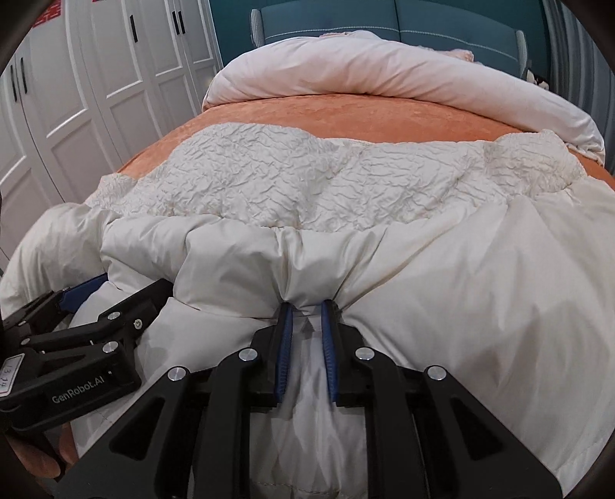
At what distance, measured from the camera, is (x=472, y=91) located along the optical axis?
42.8 centimetres

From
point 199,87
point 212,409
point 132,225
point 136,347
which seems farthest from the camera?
point 199,87

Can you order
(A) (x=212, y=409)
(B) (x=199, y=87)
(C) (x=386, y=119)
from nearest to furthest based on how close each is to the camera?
(A) (x=212, y=409)
(C) (x=386, y=119)
(B) (x=199, y=87)

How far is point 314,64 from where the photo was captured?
1.901ft

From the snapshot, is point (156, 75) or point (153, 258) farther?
point (156, 75)

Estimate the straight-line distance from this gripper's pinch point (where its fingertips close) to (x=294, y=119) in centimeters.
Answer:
46.7

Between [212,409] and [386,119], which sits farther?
[386,119]

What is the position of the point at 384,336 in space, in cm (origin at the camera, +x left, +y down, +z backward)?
(-3.3, 3.8, -9.3)

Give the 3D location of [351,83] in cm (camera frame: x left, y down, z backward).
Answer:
(-13.9, -51.9, -59.7)

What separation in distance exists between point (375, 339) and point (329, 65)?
0.777 m

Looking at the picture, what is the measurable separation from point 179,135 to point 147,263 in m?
0.614

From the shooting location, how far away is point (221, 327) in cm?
9.9

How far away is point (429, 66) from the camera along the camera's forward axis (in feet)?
1.485

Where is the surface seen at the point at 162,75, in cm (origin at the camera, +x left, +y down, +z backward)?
(92.2, -110.0, -96.4)

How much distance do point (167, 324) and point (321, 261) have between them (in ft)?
0.263

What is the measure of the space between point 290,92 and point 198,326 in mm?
816

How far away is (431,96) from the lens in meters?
0.510

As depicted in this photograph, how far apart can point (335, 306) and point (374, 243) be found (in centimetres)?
3.5

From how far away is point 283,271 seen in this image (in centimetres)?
10.7

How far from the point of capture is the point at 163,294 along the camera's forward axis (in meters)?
0.112

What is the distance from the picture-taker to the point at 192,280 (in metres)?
0.102

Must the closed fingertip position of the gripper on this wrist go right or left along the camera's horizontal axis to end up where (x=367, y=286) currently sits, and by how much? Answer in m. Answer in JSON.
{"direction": "right", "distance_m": 0.026}

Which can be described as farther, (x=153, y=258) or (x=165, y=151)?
(x=165, y=151)

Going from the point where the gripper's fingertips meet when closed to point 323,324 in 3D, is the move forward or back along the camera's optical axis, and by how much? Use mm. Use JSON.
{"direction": "back", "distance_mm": 32}

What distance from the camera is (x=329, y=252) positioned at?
0.349 ft

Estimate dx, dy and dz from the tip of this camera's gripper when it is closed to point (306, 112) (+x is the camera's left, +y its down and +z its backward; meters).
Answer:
(0.002, -0.365, -0.368)

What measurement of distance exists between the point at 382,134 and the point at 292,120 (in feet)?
0.689
